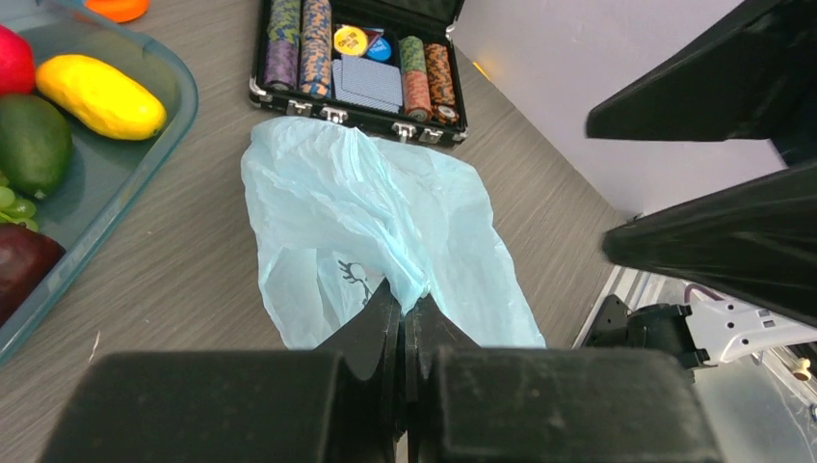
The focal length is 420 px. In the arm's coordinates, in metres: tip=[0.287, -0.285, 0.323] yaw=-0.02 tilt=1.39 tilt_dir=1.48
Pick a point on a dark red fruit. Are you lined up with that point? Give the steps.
Dark red fruit: at (32, 253)
Going straight down, the gripper lands at: (283, 396)
Gap right in the image ≈ -0.206 m
Gap up in the image ≈ 0.081 m
Image right, in the arm's axes = (cos(yaw), sin(yaw)) = (cos(-0.02), sin(-0.02)) = (1.000, -0.020)
Image up, in the arm's axes = (-sin(yaw), cos(yaw)) = (0.020, 1.000)
Move = gap right × image right + gap up × image up = -0.206 × (1.000, -0.020) + 0.081 × (0.020, 1.000) = (-0.204, 0.085) m
Target = tip + move = (0.287, -0.285) + (-0.204, 0.085) = (0.083, -0.200) m
Distance to move = √((-0.204)² + 0.085²) = 0.221 m
Lined up (within 0.02 m)? 0.221 ≥ 0.02, so no
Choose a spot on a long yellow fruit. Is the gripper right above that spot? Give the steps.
Long yellow fruit: at (83, 84)
Going straight down, the gripper lands at: (283, 396)
Gap right in the image ≈ -0.231 m
Gap up in the image ≈ 0.256 m
Image right, in the arm's axes = (cos(yaw), sin(yaw)) = (cos(-0.02), sin(-0.02)) = (1.000, -0.020)
Image up, in the arm's axes = (-sin(yaw), cos(yaw)) = (0.020, 1.000)
Move = gap right × image right + gap up × image up = -0.231 × (1.000, -0.020) + 0.256 × (0.020, 1.000) = (-0.226, 0.261) m
Target = tip + move = (0.287, -0.285) + (-0.226, 0.261) = (0.061, -0.024) m
Distance to move = √((-0.226)² + 0.261²) = 0.345 m
Lined up (within 0.02 m)? 0.345 ≥ 0.02, so no
